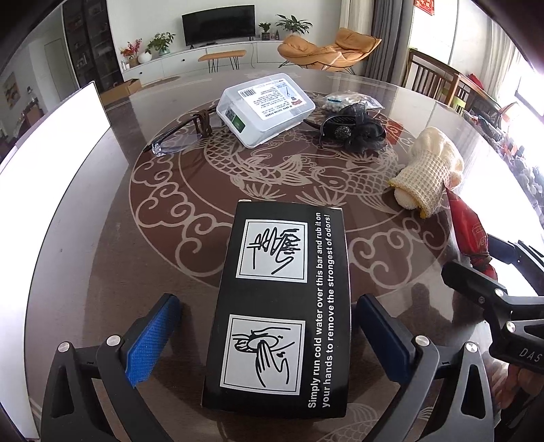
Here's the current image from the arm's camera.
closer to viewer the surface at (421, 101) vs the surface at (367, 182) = the surface at (367, 182)
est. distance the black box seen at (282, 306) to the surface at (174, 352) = 7.2 centimetres
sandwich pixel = not visible
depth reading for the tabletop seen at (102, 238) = 13.8 centimetres
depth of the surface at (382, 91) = 33.9 centimetres
